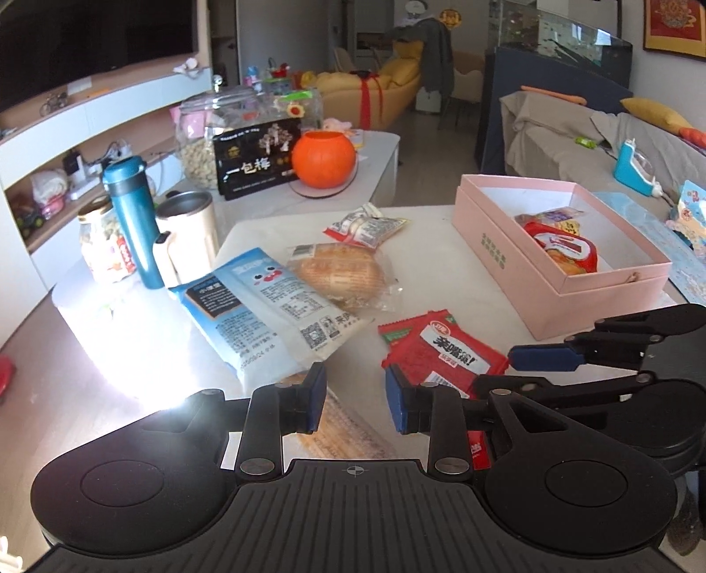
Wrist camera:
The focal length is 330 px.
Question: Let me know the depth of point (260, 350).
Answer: I'd estimate 7.2in.

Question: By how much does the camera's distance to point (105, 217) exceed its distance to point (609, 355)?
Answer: 12.1in.

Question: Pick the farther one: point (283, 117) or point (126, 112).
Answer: point (126, 112)

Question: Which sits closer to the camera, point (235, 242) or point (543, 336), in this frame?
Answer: point (543, 336)

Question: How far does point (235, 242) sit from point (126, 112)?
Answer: Estimated: 71.4in.

